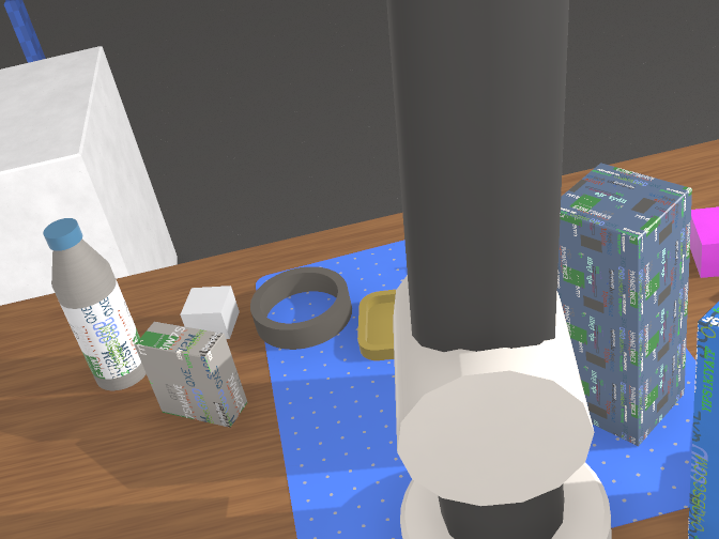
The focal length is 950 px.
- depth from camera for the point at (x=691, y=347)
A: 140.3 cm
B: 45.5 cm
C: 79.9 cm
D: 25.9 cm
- C: 79.9 cm
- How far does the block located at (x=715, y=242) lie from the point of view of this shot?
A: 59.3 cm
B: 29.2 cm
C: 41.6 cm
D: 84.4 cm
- D: 84.4 cm
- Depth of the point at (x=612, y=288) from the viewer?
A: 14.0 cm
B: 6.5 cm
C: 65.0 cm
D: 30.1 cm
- C: 65.0 cm
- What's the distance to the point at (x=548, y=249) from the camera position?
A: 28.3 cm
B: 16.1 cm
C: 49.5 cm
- C: 49.5 cm
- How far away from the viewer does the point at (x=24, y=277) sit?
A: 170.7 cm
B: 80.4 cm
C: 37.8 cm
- A: 170.7 cm
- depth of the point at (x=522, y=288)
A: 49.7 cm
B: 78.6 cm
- A: 49.7 cm
